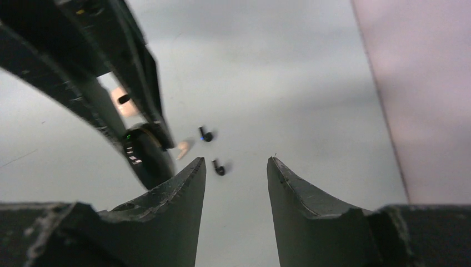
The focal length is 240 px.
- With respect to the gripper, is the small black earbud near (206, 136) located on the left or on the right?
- Left, as far as I can tell.
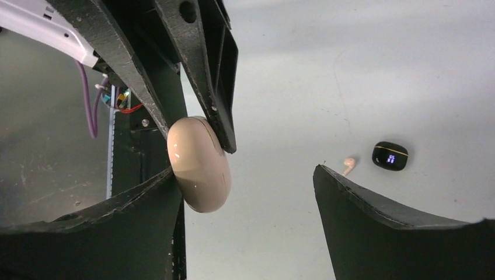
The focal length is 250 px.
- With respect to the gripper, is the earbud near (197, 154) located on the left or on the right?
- Left, as far as I can tell.
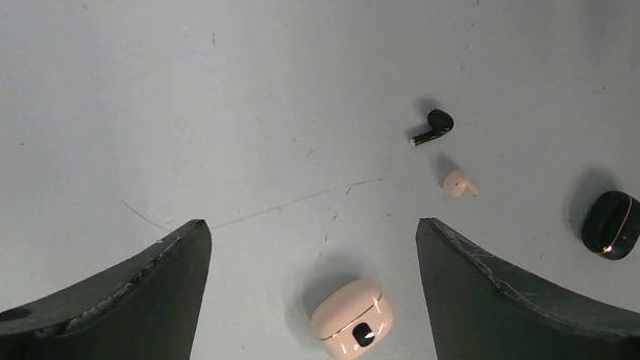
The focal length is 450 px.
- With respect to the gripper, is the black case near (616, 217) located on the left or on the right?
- Right, as far as I can tell.
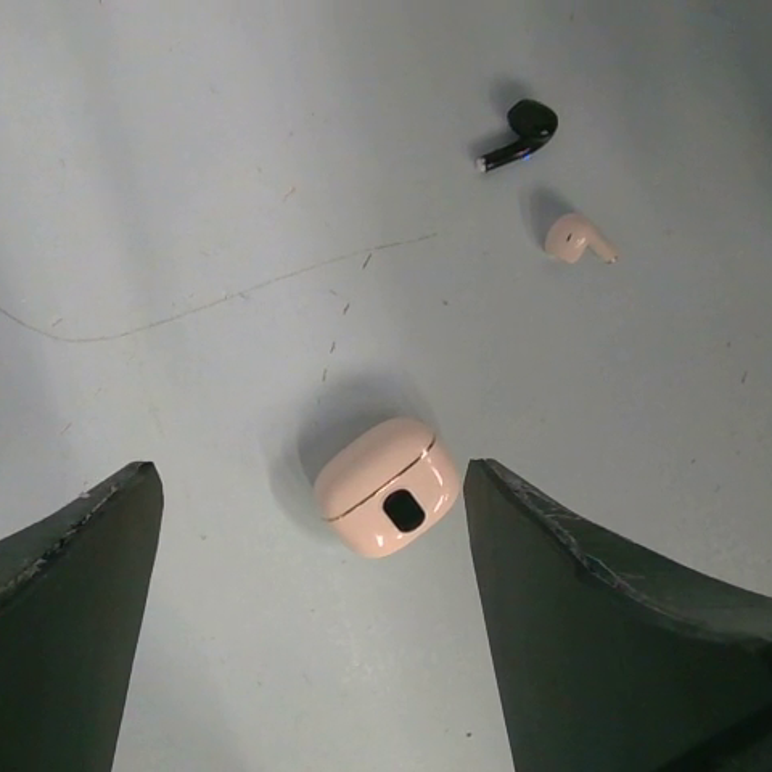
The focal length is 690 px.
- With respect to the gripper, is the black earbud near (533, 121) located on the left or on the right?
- Right, as far as I can tell.
